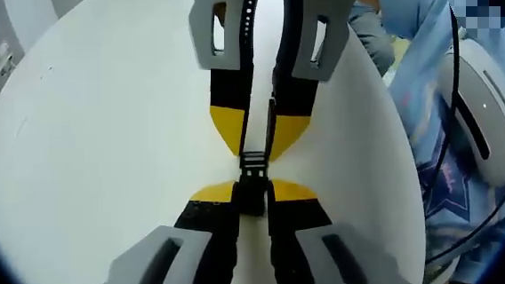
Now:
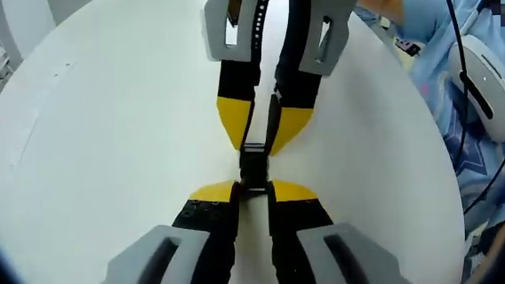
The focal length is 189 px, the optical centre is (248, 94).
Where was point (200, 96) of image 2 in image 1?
[133, 107]
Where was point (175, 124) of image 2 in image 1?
[109, 133]
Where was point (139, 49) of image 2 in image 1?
[104, 56]
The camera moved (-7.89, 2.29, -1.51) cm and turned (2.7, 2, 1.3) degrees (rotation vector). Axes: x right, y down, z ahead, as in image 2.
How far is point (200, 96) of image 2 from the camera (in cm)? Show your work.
In image 1: (133, 107)
Lens distortion: too large to triangulate
Depth ≈ 18.1 cm
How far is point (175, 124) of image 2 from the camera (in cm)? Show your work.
In image 1: (109, 133)
Lens distortion: too large to triangulate
Depth ≈ 15.7 cm
